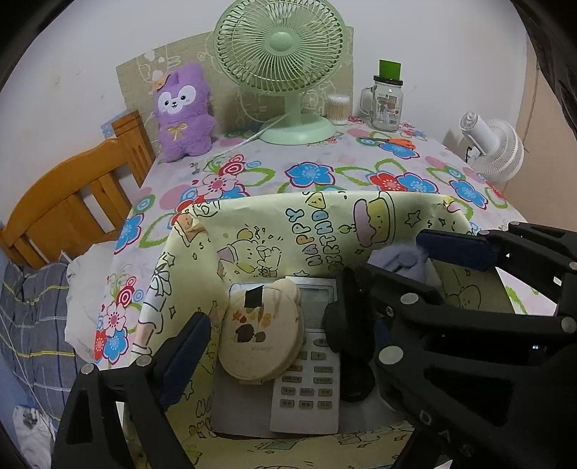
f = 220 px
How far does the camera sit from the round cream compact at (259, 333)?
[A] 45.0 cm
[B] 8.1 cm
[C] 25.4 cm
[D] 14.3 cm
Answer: D
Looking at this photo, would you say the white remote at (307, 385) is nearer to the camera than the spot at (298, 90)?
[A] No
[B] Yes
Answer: B
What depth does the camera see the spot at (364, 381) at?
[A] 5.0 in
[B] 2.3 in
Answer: A
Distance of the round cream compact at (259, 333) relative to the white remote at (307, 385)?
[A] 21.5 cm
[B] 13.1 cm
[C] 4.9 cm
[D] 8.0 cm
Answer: C
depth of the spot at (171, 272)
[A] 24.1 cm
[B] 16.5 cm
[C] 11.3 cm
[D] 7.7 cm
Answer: C
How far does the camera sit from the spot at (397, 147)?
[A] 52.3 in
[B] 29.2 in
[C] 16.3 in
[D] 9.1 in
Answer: C
